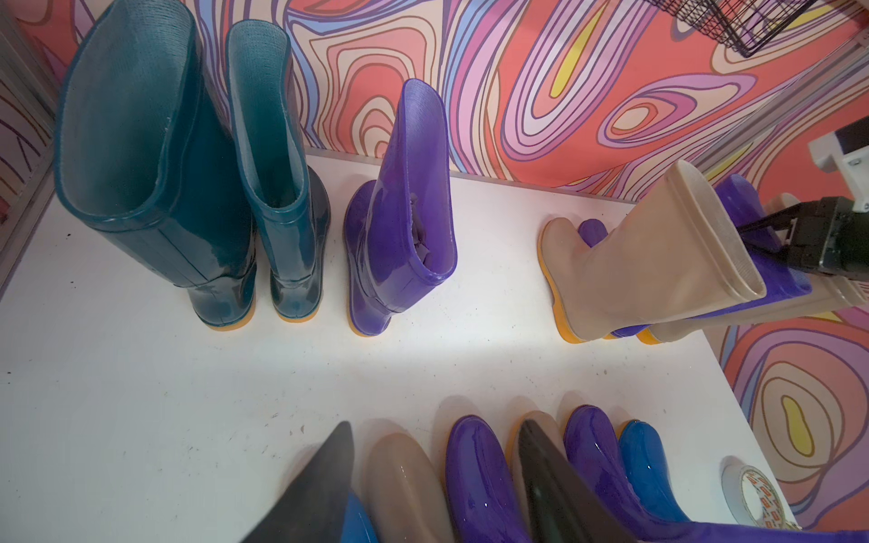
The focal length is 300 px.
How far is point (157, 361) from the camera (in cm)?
34.0
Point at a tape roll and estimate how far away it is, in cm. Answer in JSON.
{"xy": [756, 506], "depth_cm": 49.2}
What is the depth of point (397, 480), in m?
0.32
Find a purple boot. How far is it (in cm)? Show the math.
Pixel: (481, 494)
Edges: (447, 495), (510, 475)
Apparent span = √((510 − 447)² + (495 − 475)²) = 66 px
Actual span ≈ 7.7 cm
Distance = focal length × actual span ÷ apparent span = 300 × 7.7 ÷ 66 = 35.0 cm
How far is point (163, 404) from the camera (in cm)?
32.5
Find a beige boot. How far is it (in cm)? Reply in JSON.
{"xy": [671, 266], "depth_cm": 36.1}
